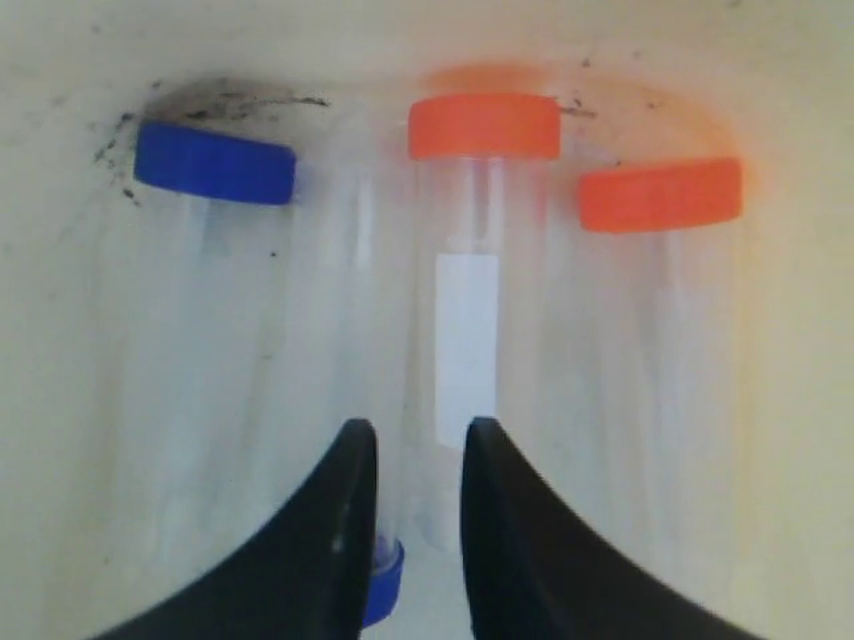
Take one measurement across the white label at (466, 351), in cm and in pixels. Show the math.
Physical span ≈ 1.6 cm
Edges: (436, 351), (497, 351)
Span in pixels = 497 − 436 = 61 px
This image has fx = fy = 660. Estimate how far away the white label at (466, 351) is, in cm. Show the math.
Depth = focal length × physical span / span in pixels = 660 × 1.6 / 61 = 17.3 cm
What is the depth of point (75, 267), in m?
0.167
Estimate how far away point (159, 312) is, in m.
0.171
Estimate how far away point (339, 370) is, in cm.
17.3
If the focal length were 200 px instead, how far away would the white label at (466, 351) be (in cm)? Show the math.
Depth = focal length × physical span / span in pixels = 200 × 1.6 / 61 = 5.2 cm
